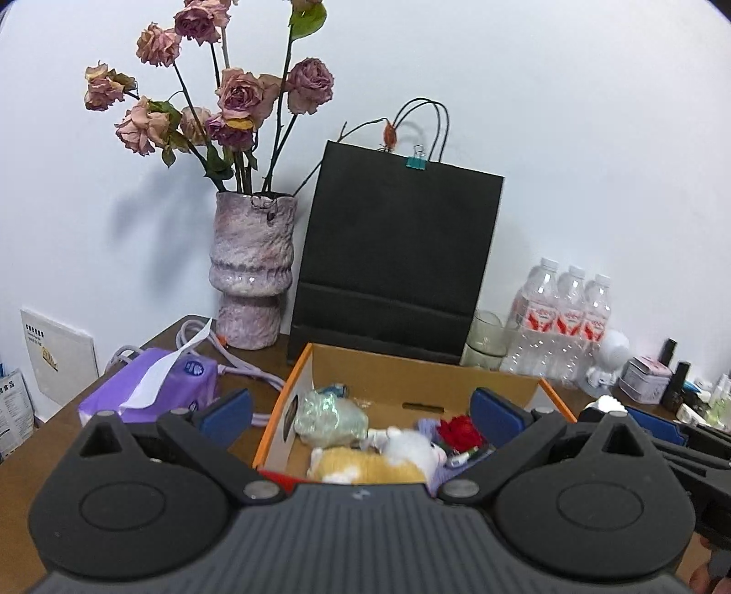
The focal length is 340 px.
Measured from the camera, the closer of the spot at pixel 348,17 and the spot at pixel 132,118 is the spot at pixel 132,118.
In the depth comparison of the spot at pixel 430,113 and the spot at pixel 161,105, the closer one is the spot at pixel 161,105.
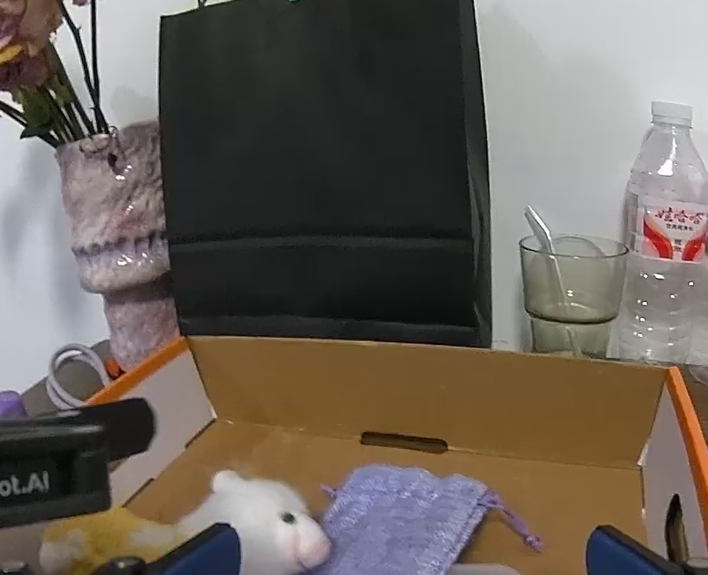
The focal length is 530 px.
Measured from the camera, the closer of the spot at pixel 349,98 and the spot at pixel 522,166 is the spot at pixel 349,98.
In the depth comparison of the spot at pixel 350,273 and the spot at pixel 85,213, the closer one is the spot at pixel 350,273.
